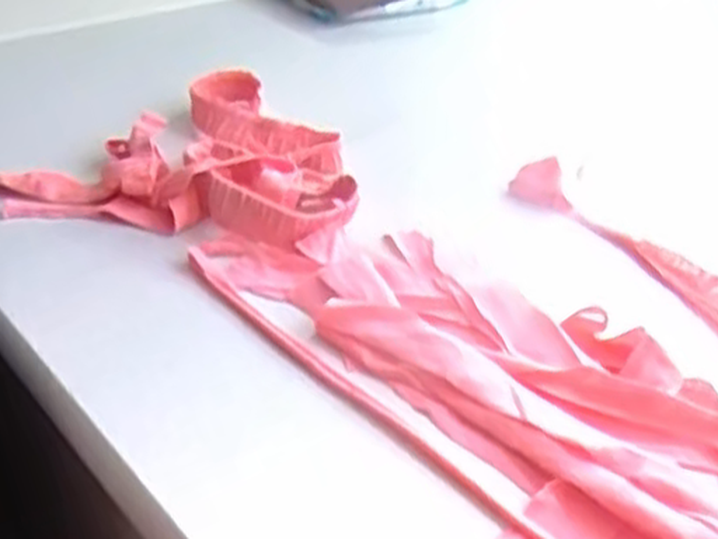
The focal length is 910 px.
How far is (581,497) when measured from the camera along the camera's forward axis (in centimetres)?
37.9

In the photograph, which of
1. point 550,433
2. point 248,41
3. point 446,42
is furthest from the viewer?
point 446,42

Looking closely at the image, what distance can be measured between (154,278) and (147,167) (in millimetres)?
71

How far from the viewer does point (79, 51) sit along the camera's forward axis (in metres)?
0.760

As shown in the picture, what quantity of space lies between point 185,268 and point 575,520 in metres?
0.248

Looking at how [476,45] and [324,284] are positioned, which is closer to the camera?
[324,284]

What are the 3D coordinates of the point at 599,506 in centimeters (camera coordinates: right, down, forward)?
(9.9, 9.7, 37.5)

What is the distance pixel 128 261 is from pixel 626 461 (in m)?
0.296

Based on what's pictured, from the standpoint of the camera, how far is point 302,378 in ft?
1.482

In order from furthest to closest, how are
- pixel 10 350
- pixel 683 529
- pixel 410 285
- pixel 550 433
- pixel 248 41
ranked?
pixel 248 41
pixel 410 285
pixel 10 350
pixel 550 433
pixel 683 529

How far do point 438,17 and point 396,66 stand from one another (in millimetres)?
63

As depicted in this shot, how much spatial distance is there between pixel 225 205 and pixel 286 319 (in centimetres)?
9.0

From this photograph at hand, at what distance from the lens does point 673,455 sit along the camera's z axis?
40.2 centimetres

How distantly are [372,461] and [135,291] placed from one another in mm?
190

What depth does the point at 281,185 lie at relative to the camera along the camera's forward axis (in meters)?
0.537

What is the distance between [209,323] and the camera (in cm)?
49.3

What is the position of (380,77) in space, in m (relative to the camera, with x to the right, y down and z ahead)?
(0.022, -0.192, 0.915)

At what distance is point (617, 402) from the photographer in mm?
420

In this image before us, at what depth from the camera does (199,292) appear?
0.497m

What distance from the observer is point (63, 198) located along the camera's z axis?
1.801ft

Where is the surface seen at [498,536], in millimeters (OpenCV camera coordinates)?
(56, 108, 369)

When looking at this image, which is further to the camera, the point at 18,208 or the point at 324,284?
the point at 18,208

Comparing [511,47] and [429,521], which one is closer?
[429,521]
